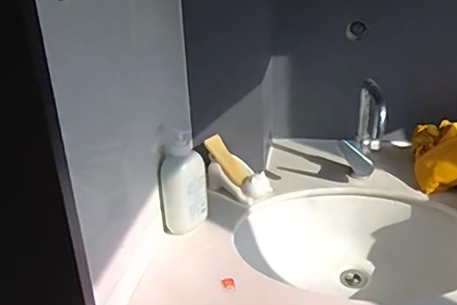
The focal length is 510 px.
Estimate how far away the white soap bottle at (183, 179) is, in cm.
95.0
